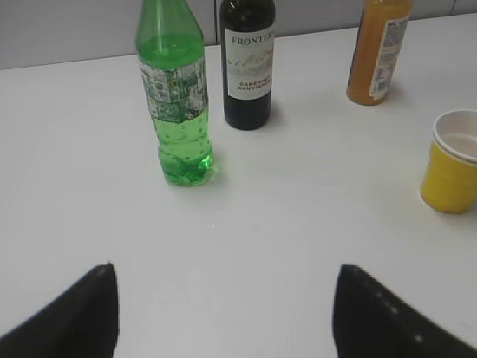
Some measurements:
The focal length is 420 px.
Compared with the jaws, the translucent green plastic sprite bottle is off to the left.
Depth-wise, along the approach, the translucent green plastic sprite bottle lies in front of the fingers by 29 cm.
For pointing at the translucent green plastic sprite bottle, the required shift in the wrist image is up.
